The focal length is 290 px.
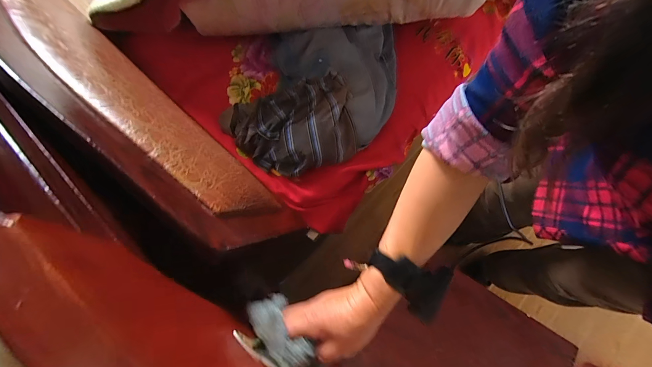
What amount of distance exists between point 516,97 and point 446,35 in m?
0.651

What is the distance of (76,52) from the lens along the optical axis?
17.66 inches

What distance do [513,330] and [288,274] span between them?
2.021 feet

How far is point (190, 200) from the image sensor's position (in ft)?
1.178

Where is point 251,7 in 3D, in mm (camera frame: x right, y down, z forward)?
(-174, -408, 663)

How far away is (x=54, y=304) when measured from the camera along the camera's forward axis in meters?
0.157

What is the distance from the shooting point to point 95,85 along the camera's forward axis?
1.361ft

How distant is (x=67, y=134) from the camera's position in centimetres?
32.5

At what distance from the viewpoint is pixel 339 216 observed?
687 millimetres

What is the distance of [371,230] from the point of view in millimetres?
1053

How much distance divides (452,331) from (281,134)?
52.1 cm

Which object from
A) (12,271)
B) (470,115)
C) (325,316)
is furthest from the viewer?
(325,316)

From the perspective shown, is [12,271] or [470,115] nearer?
[12,271]

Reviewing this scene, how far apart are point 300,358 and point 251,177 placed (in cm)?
31.0

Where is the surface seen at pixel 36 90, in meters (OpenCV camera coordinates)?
(-0.338, -0.108, 0.333)

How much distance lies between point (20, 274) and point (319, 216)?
528 millimetres

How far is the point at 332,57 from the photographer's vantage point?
695 mm

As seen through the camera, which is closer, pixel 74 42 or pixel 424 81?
pixel 74 42

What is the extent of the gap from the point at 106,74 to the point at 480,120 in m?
0.540

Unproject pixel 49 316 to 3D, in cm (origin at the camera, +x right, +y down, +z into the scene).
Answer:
(-15.1, 7.3, 15.5)

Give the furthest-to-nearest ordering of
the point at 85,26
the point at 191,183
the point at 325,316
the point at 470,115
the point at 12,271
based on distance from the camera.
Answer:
the point at 85,26 → the point at 191,183 → the point at 325,316 → the point at 470,115 → the point at 12,271

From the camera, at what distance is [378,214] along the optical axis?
1.064 m
